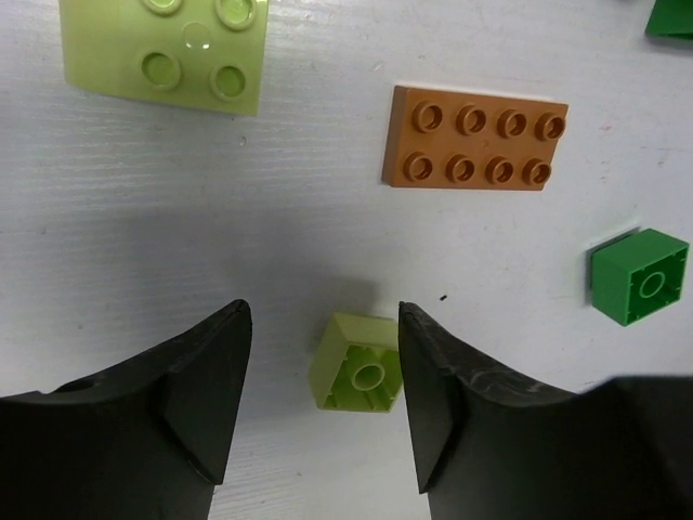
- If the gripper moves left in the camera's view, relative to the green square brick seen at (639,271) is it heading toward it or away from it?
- Away from it
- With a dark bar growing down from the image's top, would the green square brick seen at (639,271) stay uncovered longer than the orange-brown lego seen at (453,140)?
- Yes
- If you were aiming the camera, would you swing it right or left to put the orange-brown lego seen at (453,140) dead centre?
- Right
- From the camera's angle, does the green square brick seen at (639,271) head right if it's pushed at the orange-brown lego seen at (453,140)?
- No
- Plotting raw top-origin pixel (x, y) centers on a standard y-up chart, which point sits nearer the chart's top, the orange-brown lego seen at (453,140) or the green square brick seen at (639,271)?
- The green square brick
